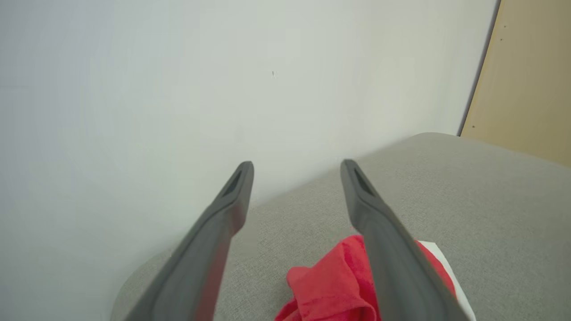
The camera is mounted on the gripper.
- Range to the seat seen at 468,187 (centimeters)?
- 37 centimeters
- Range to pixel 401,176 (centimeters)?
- 39 centimeters
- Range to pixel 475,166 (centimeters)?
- 43 centimeters
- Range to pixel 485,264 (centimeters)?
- 25 centimeters
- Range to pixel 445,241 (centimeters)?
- 27 centimeters
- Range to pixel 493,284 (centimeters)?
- 23 centimeters
